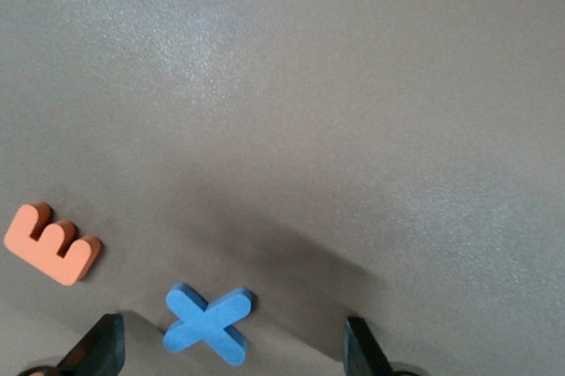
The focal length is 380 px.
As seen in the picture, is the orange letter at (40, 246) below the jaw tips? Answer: no
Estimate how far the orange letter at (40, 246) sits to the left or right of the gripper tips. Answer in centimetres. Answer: 7.1 to the left
